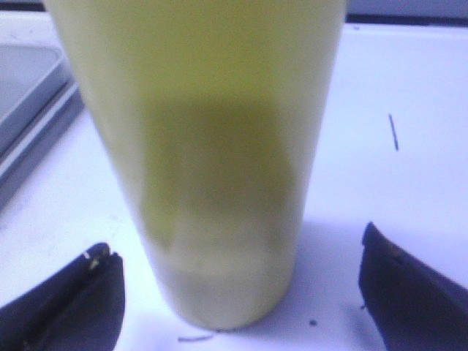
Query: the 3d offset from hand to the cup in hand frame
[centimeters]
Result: Left 0.8 centimeters, up 6.0 centimeters, back 2.6 centimeters.
